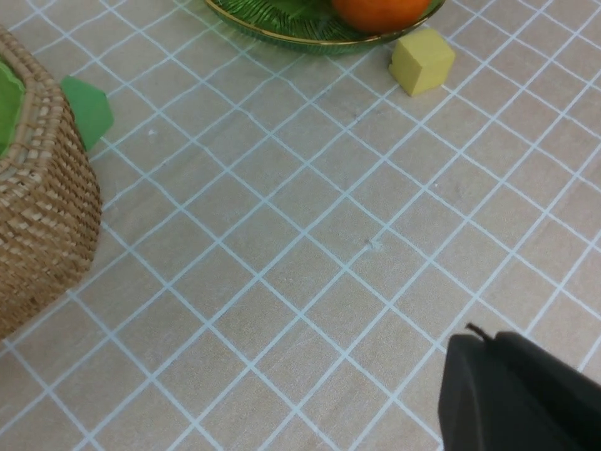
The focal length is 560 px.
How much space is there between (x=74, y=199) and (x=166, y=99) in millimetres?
173

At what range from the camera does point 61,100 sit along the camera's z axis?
12.12 inches

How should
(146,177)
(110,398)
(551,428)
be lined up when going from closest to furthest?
(551,428), (110,398), (146,177)

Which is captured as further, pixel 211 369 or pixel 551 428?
pixel 211 369

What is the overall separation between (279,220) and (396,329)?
0.380 ft

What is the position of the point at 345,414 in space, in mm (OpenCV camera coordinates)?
(28, 119, 358)

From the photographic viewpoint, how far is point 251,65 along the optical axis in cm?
50.6

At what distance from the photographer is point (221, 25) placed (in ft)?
1.74

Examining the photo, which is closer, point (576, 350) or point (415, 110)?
point (576, 350)

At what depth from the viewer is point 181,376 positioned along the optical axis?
35.8cm

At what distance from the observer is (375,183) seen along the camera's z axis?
0.45m

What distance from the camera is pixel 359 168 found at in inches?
18.08

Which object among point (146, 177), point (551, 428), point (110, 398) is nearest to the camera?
point (551, 428)

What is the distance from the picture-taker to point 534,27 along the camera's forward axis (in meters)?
0.57

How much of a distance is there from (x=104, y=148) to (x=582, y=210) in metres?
0.38

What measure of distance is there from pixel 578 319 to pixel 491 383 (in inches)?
13.96

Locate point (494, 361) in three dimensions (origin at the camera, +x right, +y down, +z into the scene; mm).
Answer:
(35, 24, 104)

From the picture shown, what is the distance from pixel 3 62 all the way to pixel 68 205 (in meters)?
0.09

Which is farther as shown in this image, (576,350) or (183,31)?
(183,31)

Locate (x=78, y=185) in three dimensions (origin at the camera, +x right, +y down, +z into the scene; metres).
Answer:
(-0.137, -0.025, 0.342)

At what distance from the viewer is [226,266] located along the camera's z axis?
0.40 metres

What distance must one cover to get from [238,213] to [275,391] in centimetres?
13.7

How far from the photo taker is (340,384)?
36.8 cm
